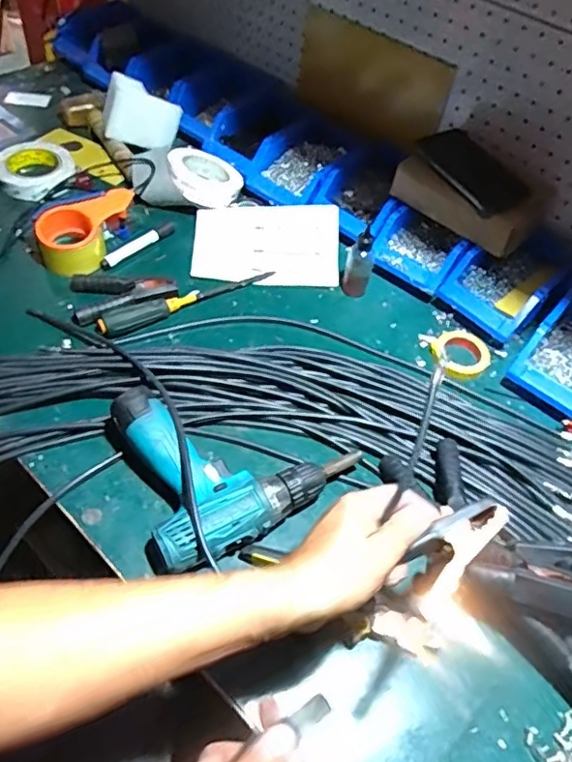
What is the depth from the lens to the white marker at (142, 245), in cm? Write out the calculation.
Edge pixels: (102, 265), (173, 225)
Real size across the view: about 12.0 cm
Apparent size = sqrt((173 - 102)^2 + (265 - 225)^2) = 81 px
Focal length: about 580 px
Depth = focal length * real size / apparent size = 580 * 12.0 / 81 = 85.9 cm
